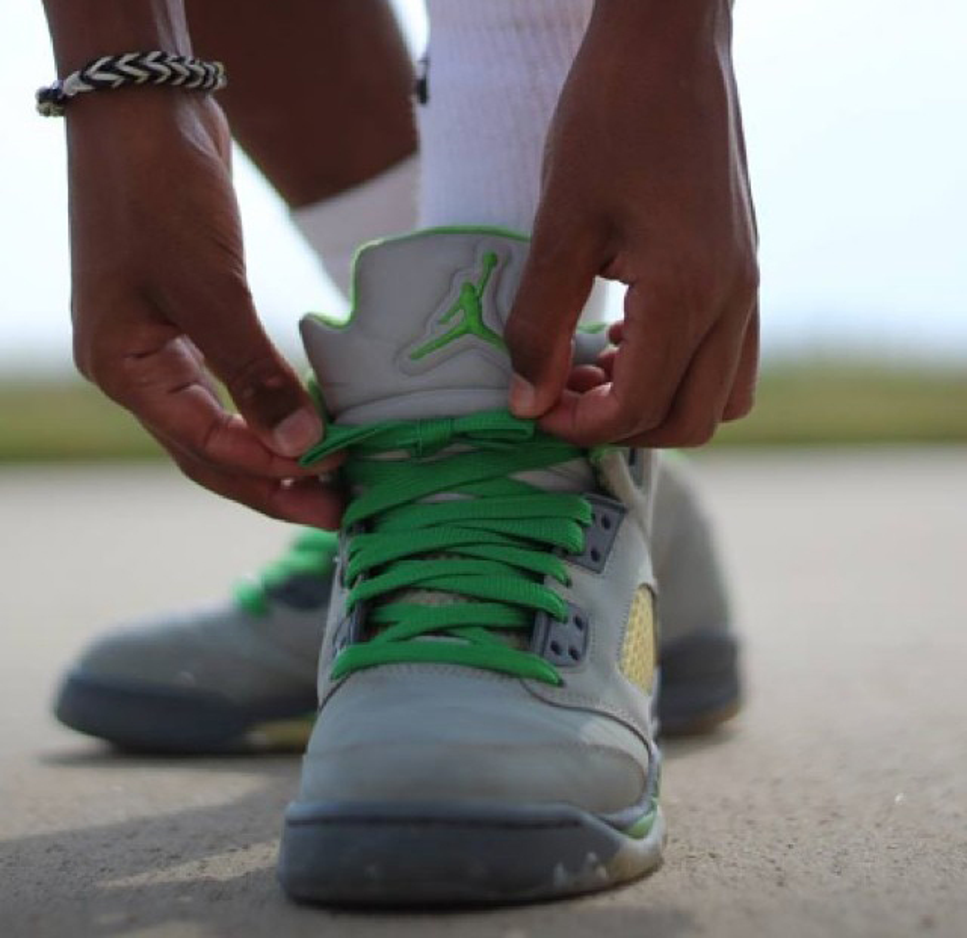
depth of the rubber outsole located at (x=290, y=716)
(Unit: centimeters)
104.2

depth of the sneaker located at (x=284, y=636)
(Unit: centimeters)
105.1

depth of the black and white bracelet located at (x=132, y=76)
(Unit: centimeters)
82.6

depth of point (x=654, y=416)
(Unit: centimeters)
79.0

depth of point (x=101, y=133)
(Unit: centimeters)
83.0

depth of point (x=173, y=340)
(Unit: centimeters)
83.8

For this image, determine the depth of point (x=674, y=219). (Unit: centimeters)
76.6

what is distance between point (x=101, y=133) and the sneaker located at (x=284, y=636)
(Unit: centimeters)
28.9

